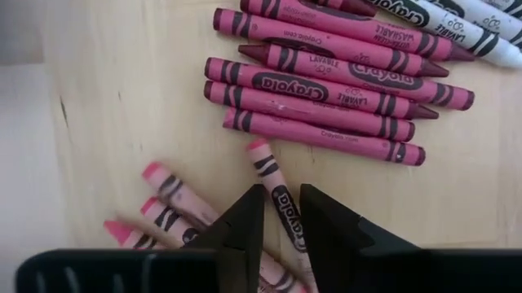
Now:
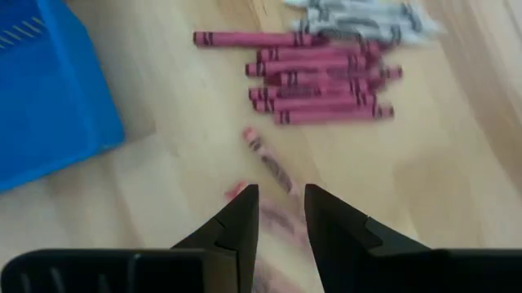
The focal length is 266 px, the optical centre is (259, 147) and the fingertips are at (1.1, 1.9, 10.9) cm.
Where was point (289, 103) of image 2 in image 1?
[266, 100]
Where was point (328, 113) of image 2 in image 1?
[318, 133]
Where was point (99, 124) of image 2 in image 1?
out of view
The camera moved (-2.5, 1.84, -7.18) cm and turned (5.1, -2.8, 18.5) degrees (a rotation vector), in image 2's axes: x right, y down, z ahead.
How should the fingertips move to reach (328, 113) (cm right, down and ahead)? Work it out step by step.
In image 1: (318, 133)
Lens distortion: small
Without the rotation = (318, 133) rotated by (-5.1, 2.8, -18.5) degrees = (328, 136)
Disparity in y = 136 - 113 = 23 px
Pixels from centre = 136 - 147 = -11 px
Depth = (focal length × move down - pixels from centre × move ahead) / disparity = (266 × 1.84 - (-11) × (-7.18)) / 23 = (489.44 - 78.98) / 23 = 410.46 / 23 = 17.8 cm
Right of the camera = (x - centre x) × depth / focal length = (328 - 259) × 17.8 / 266 = 4.6 cm
Down from the camera = (y - centre y) × depth / focal length = (113 - 147) × 17.8 / 266 = -2.3 cm
From the fingertips = (right, down, depth) - fingertips = (4.6, -2.3, 17.8) - (1.1, 1.9, 10.9) = (3.5, -4.2, 6.9) cm
Would the fingertips close on that exact spot? no
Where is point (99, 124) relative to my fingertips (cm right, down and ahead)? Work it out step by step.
In image 1: out of view, so can't triangulate
Depth ≈ 14.9 cm
Right of the camera = (x - centre x) × depth / focal length = (99 - 259) × 14.9 / 266 = -9.0 cm
Down from the camera = (y - centre y) × depth / focal length = (124 - 147) × 14.9 / 266 = -1.3 cm
From the fingertips = (right, down, depth) - fingertips = (-9.0, -1.3, 14.9) - (1.1, 1.9, 10.9) = (-10.1, -3.2, 4.0) cm
Would the fingertips close on that exact spot? no
